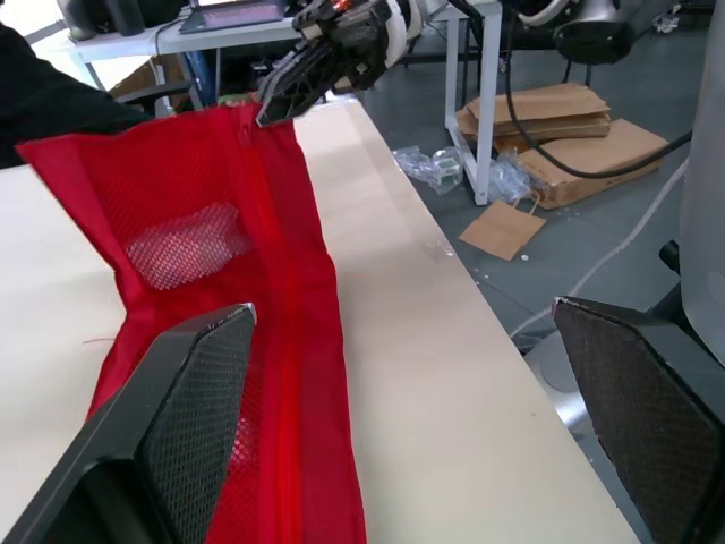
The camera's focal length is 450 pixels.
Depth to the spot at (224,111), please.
The spot at (224,111) sits about 29.8 centimetres away.
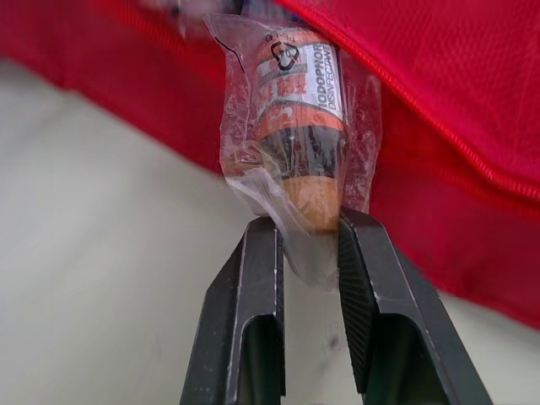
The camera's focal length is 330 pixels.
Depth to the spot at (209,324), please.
The spot at (209,324) sits about 6.0 centimetres away.
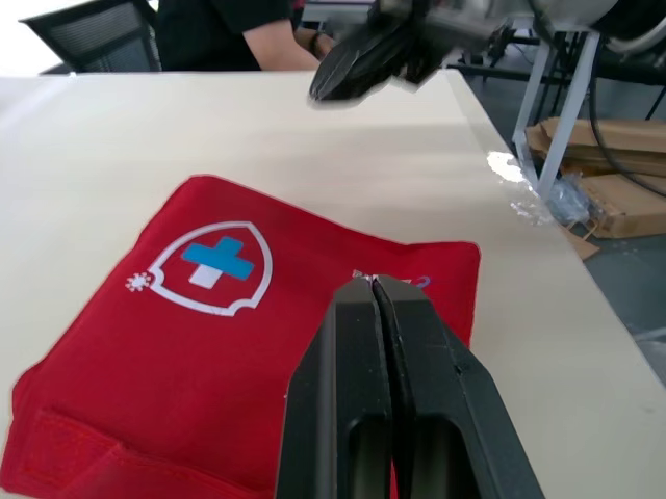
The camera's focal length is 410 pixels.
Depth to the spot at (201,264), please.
The spot at (201,264) sits about 22.3 centimetres away.
